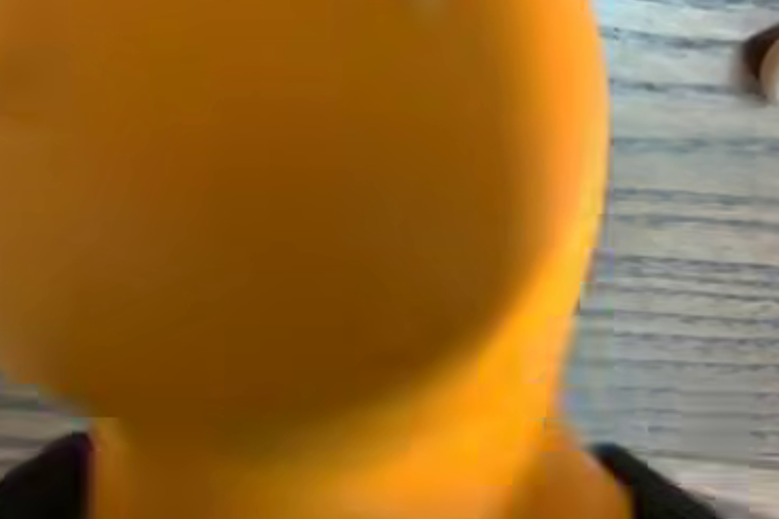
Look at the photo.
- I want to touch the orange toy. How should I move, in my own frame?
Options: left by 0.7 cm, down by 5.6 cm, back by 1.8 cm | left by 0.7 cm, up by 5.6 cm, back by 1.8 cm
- left by 0.7 cm, up by 5.6 cm, back by 1.8 cm
